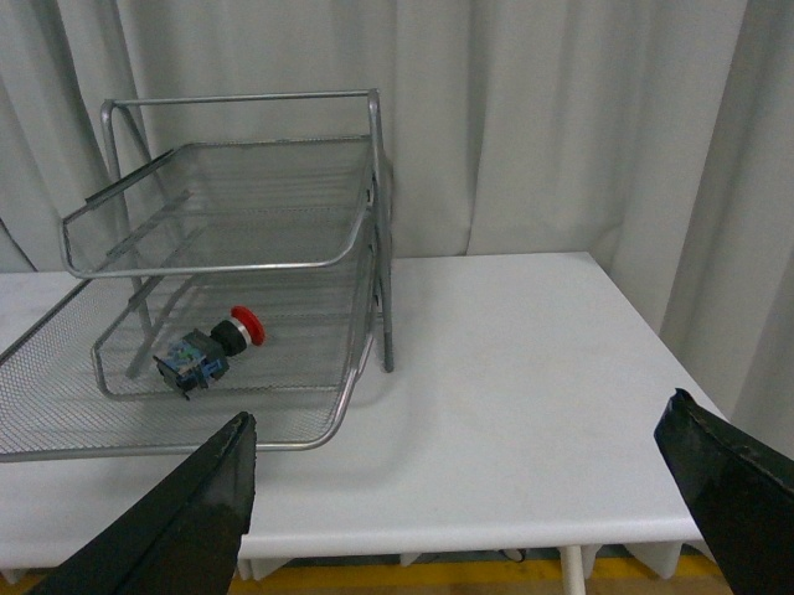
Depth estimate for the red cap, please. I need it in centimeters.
39.8 cm
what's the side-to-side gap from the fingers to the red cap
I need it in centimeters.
Left by 13.5 cm
